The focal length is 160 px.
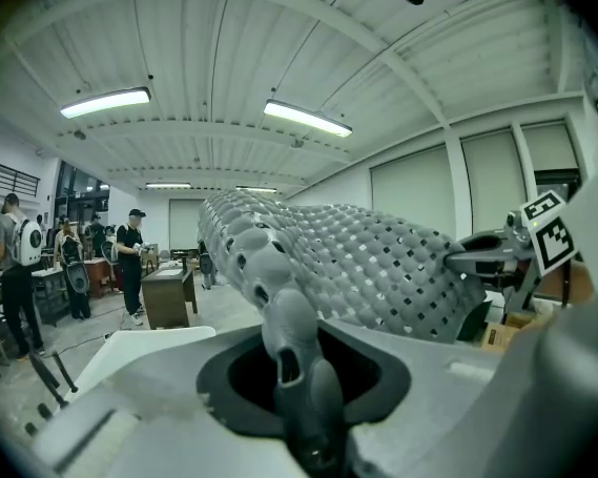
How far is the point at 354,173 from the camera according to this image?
315.8 cm

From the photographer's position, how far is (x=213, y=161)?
3.033m

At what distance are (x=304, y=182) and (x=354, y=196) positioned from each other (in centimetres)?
181.9

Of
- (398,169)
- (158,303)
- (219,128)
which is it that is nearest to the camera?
(158,303)

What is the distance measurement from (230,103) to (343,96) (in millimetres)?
1391

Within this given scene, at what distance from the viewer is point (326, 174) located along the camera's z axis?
3.687 metres

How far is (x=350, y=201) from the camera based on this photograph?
330.6 centimetres

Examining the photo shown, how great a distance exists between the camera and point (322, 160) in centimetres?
328.6

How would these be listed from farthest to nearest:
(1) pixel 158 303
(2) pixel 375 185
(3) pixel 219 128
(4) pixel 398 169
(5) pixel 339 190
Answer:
(5) pixel 339 190 → (2) pixel 375 185 → (4) pixel 398 169 → (3) pixel 219 128 → (1) pixel 158 303

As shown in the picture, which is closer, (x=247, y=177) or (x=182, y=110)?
(x=182, y=110)

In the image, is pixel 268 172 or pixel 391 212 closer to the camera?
pixel 391 212

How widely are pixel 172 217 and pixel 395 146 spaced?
5.751 m

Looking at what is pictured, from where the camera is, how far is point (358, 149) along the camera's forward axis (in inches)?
107.32

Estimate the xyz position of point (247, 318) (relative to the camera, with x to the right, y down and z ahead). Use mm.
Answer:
(-725, 1135, 2036)

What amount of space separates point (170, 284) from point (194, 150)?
8.409 feet

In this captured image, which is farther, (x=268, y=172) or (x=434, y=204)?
(x=268, y=172)

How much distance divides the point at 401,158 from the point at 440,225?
1314 millimetres

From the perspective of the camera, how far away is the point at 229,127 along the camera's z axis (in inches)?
75.91

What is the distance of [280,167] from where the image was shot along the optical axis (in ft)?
12.139

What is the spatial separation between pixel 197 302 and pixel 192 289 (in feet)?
2.117

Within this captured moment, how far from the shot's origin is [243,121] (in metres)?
1.913

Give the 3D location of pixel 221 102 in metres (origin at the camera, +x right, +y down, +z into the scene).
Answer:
(-0.958, -1.707, 1.476)

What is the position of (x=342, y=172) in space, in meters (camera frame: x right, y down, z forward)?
(1.011, -1.550, 3.477)
